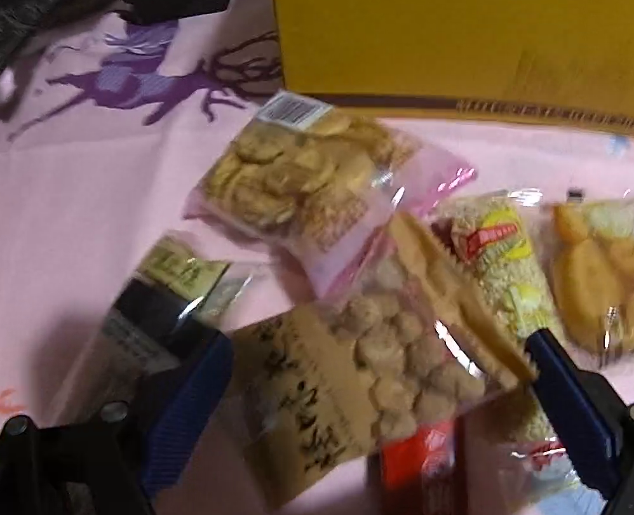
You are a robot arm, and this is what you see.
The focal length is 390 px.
Range to the spot at pixel <562, 150> (inches)? Answer in a sentence. The picture puts the spot at pixel <562, 150> at a depth of 7.0 inches.
Camera distance of the spot at pixel <479, 187> (inches)? Answer in a sentence. In camera coordinates, the spot at pixel <479, 187> has a depth of 6.6 inches.
How much distance separates the camera from the spot at pixel <517, 154> (inches)? Answer in a sentence. The range from the camera to the spot at pixel <517, 154> is 7.0 inches.
The spot at pixel <169, 5> or the spot at pixel <418, 238>, which one's closer? Answer in a sentence. Depth-wise, of the spot at pixel <418, 238> and the spot at pixel <169, 5>, the nearer is the spot at pixel <418, 238>.
Who is nearer to the camera, the spot at pixel <41, 181> or the spot at pixel <324, 329>? Answer in a sentence. Comparing how far the spot at pixel <41, 181> and the spot at pixel <324, 329> are from the camera, the nearer is the spot at pixel <324, 329>.
If you measured straight from the spot at pixel <169, 5> to the spot at pixel <324, 329> with a ruler, what would you get (inches)? Answer in a sentence. Measured in 3D, the distance from the spot at pixel <169, 5> to the spot at pixel <324, 329> is 12.5 inches.
how far is the spot at pixel <41, 181> from the spot at pixel <418, 238> in real life
Report lengths in inches. Answer in a sentence. The 3D distance between the spot at pixel <418, 238> and the spot at pixel <41, 181> comes to 8.8 inches.
